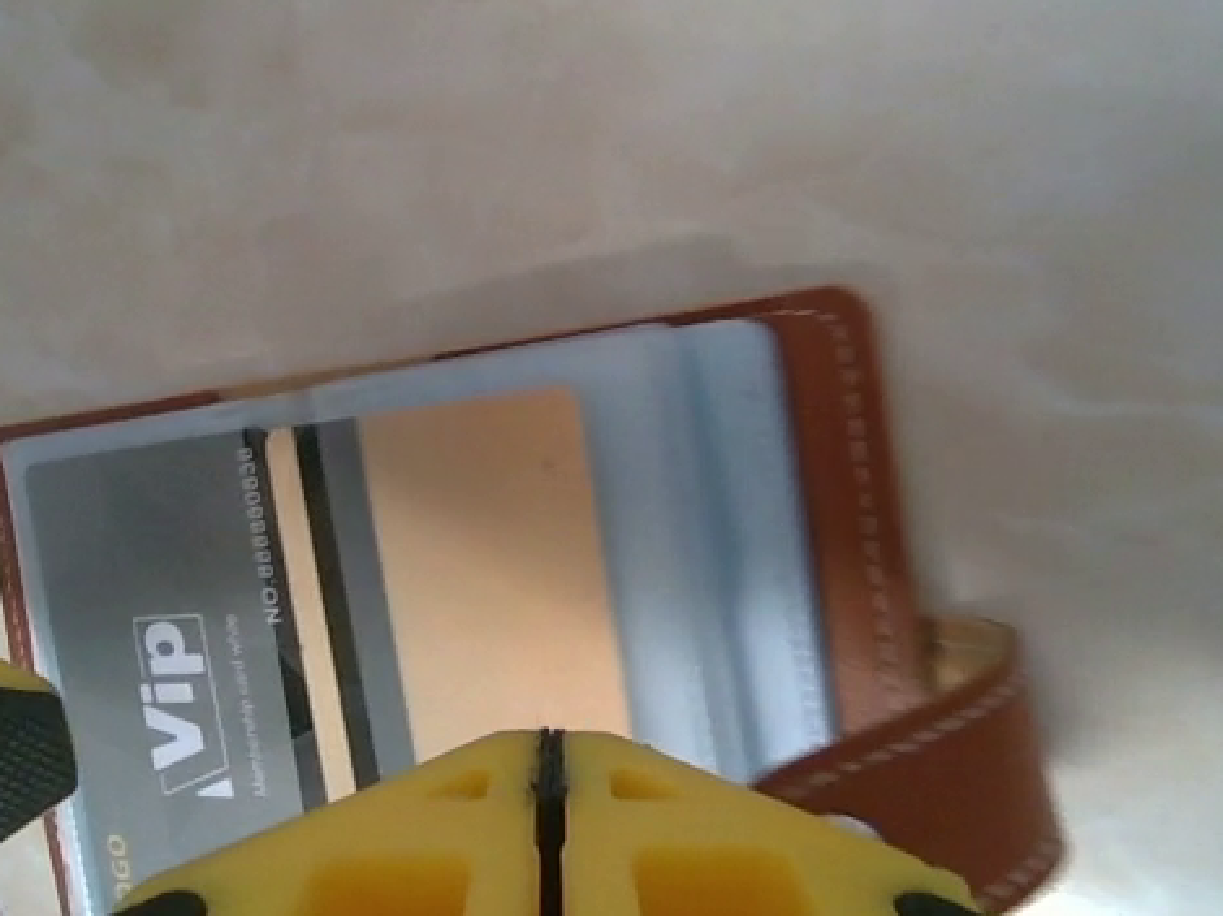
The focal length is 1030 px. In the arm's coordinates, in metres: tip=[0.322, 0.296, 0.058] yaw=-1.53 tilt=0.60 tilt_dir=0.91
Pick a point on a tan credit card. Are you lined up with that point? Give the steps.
Tan credit card: pixel (448, 516)
Spot straight below the gripper: (680, 672)
Gap right in the image ≈ -0.031 m
Gap up in the image ≈ 0.016 m
Image right, in the arm's axes = (cos(yaw), sin(yaw)) = (cos(-1.53), sin(-1.53)) = (0.041, -0.999)
Image up, in the arm's axes = (-sin(yaw), cos(yaw)) = (0.999, 0.041)
Move = gap right · image right + gap up · image up = -0.031 · (0.041, -0.999) + 0.016 · (0.999, 0.041) = (0.015, 0.032) m
New position = tip + move = (0.322, 0.296) + (0.015, 0.032) = (0.337, 0.328) m
Length of the move = √(0.015² + 0.032²) = 0.035 m
Lined up (within 0.02 m)? 0.035 ≥ 0.02, so no
